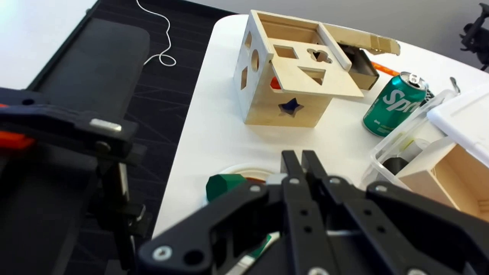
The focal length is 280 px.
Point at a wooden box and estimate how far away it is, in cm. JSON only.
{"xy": [291, 52], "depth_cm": 45.8}
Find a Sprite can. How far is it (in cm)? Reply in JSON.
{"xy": [403, 94], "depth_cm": 49.7}
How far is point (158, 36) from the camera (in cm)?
217.5
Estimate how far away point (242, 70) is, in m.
0.520
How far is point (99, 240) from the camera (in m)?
1.080
